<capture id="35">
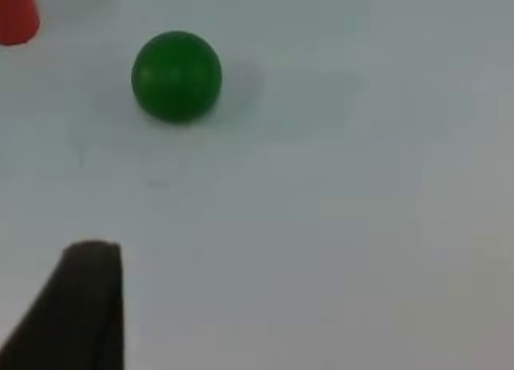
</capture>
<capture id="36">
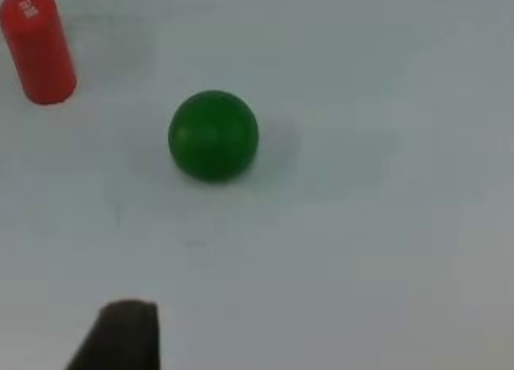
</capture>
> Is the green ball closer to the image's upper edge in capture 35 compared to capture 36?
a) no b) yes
b)
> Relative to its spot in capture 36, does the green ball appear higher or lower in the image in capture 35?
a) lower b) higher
b)
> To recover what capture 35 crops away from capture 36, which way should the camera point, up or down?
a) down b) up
b)
